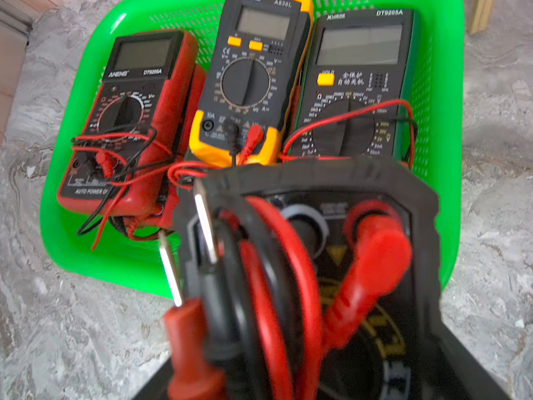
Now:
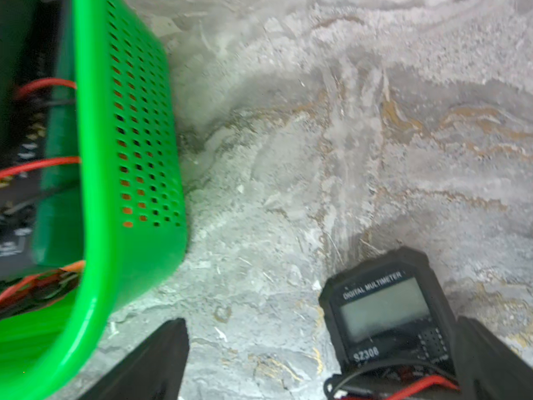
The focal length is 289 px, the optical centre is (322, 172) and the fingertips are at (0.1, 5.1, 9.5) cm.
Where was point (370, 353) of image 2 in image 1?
out of view
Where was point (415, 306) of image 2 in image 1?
out of view
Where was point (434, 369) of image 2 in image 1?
out of view
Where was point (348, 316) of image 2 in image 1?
out of view
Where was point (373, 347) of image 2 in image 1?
out of view
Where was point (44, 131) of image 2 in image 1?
[390, 138]
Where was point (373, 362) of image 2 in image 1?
out of view
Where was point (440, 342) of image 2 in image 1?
out of view
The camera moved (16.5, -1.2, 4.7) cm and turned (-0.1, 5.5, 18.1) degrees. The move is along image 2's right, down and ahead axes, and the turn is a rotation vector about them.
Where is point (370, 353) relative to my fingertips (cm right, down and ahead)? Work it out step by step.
Match in image 1: out of view, so can't triangulate
Estimated depth: about 15.1 cm
Right of the camera: about 2.5 cm
Down from the camera: about 8.9 cm
From the fingertips = (right, down, depth) - fingertips = (2.5, 8.9, 15.1) - (0.1, 5.1, 9.5) = (2.4, 3.8, 5.6) cm
Is that point where the fingertips would close? no
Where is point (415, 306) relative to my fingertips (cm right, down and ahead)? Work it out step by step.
Match in image 1: out of view, so can't triangulate
Estimated depth: about 15.0 cm
Right of the camera: about 4.8 cm
Down from the camera: about 6.5 cm
From the fingertips = (right, down, depth) - fingertips = (4.8, 6.5, 15.0) - (0.1, 5.1, 9.5) = (4.7, 1.4, 5.5) cm
Is that point where the fingertips would close? no
